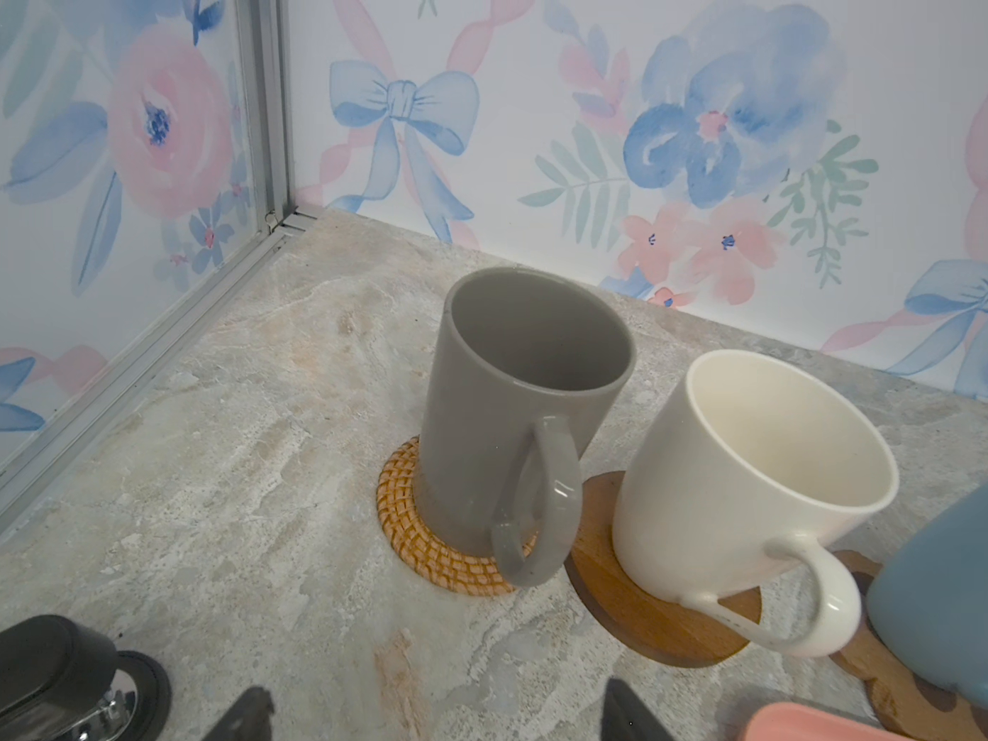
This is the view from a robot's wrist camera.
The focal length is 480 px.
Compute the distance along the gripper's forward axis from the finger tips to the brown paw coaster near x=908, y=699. Around 92 millimeters
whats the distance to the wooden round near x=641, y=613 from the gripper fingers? Around 179 millimeters
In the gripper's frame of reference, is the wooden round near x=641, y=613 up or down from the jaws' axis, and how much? 94 millimeters down
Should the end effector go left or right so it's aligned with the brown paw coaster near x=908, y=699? Right
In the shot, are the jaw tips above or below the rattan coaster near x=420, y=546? Below
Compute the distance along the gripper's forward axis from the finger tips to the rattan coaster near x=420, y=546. Around 134 millimeters
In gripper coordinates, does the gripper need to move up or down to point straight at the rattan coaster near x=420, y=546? Down
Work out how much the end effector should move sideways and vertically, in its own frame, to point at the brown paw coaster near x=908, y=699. 236 millimeters right, then 128 millimeters down
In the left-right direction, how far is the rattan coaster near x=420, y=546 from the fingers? 5 millimeters left
